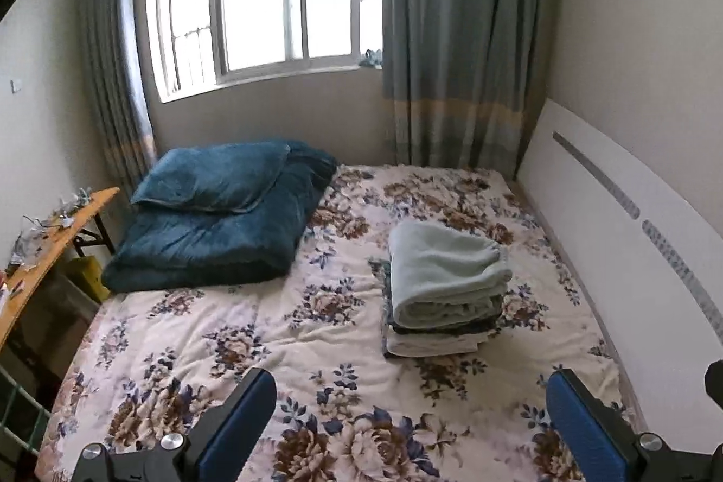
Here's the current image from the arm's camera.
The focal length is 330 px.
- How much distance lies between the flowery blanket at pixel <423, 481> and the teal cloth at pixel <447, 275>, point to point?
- About 441 mm, straight-line.
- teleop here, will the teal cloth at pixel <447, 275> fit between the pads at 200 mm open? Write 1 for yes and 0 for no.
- 0
